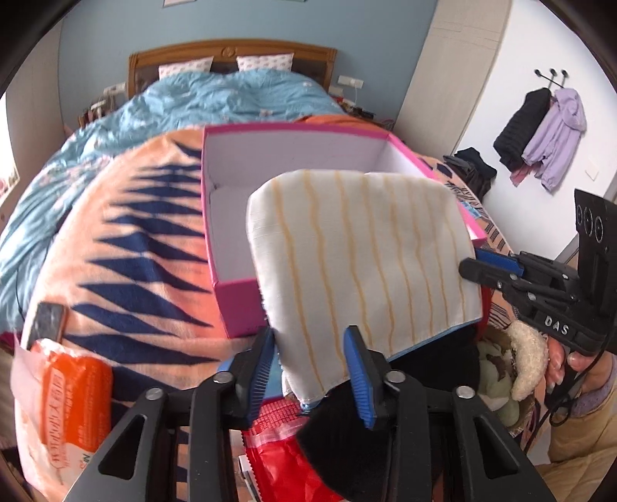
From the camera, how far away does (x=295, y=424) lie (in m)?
0.131

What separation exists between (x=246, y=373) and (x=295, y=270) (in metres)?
0.056

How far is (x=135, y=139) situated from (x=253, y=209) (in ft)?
3.031

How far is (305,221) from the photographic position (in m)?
0.119

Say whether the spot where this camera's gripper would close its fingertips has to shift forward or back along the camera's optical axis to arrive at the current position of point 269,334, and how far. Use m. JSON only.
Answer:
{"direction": "back", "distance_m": 0.024}

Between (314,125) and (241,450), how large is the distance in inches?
14.76

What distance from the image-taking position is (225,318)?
0.517 feet

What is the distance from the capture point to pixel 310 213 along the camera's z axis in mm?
120

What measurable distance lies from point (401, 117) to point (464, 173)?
3.844 ft

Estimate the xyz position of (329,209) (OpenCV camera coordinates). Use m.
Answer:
(0.011, -0.033, 0.124)

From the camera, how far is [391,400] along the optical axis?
6.7 cm

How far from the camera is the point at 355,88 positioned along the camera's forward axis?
1679 millimetres

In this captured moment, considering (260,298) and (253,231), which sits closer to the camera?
(253,231)

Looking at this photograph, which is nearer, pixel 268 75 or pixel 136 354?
pixel 136 354

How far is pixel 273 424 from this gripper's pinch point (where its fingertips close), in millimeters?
69

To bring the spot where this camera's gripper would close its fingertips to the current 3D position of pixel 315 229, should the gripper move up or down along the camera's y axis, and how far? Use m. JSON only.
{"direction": "up", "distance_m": 0.056}

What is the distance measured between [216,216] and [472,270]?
10.95 inches

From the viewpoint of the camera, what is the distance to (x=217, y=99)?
853mm

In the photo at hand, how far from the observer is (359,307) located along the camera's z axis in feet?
0.404

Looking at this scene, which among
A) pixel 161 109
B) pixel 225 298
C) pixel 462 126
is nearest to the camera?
pixel 225 298

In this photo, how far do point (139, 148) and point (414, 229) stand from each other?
0.576 meters

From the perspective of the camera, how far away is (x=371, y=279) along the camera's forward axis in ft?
0.421

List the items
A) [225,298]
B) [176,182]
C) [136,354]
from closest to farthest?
1. [225,298]
2. [136,354]
3. [176,182]

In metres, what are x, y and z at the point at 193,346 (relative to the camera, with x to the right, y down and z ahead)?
(-0.103, 0.066, 0.186)

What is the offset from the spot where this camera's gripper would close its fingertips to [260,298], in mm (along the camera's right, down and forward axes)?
(-31, -17, 20)

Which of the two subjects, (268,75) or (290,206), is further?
(268,75)

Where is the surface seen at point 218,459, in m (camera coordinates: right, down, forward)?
(-0.022, 0.045, 0.041)
